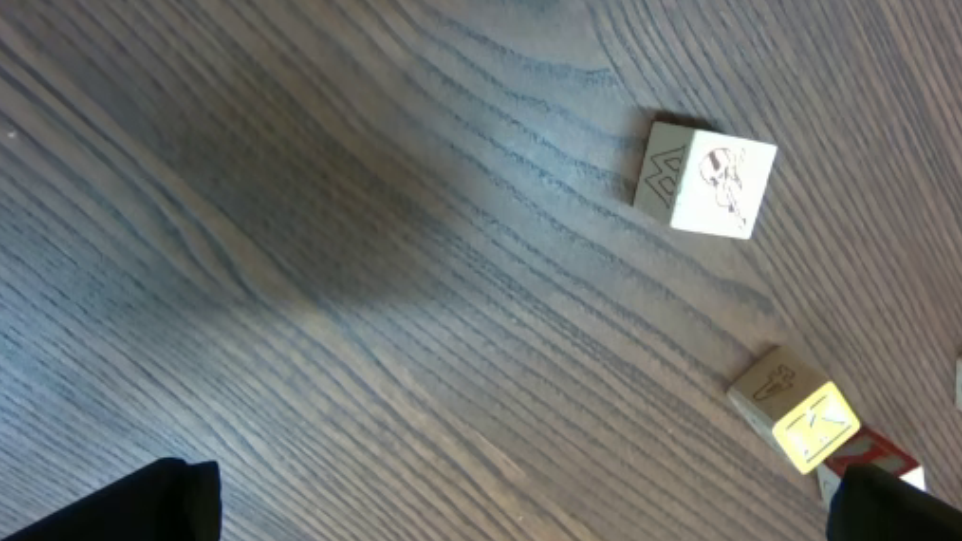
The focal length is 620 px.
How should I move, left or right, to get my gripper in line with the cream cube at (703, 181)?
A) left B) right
B
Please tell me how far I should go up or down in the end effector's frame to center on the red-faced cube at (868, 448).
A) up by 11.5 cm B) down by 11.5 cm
B
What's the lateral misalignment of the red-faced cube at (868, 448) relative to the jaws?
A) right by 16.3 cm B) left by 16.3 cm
A
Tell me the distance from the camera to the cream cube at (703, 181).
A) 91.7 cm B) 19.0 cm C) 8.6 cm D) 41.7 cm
B
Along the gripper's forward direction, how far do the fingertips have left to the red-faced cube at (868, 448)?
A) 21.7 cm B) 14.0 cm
B
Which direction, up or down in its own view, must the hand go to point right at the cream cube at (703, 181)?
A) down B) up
B
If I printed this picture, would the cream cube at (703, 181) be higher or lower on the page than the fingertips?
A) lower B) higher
B
